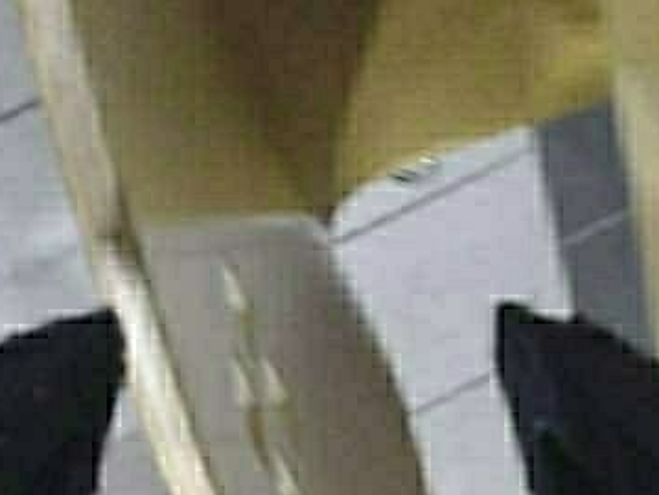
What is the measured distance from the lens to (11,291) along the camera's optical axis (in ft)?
3.414

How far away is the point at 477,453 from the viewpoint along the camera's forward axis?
4.349ft

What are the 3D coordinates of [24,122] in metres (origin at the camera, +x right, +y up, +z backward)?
(-0.240, 0.098, -0.964)

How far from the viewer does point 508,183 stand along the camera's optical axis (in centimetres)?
113.9

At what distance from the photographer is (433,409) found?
126.7 cm

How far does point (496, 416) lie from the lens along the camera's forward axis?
1306 millimetres

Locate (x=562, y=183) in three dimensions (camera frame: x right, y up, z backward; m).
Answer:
(0.219, 0.061, -1.157)

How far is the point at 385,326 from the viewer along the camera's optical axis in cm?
118.4

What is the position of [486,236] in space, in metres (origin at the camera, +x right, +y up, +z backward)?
(0.149, 0.011, -1.159)

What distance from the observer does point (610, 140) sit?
1145 millimetres

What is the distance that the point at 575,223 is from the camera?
3.899 feet

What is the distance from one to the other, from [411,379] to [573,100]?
0.623 meters

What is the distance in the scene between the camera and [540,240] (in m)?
1.188
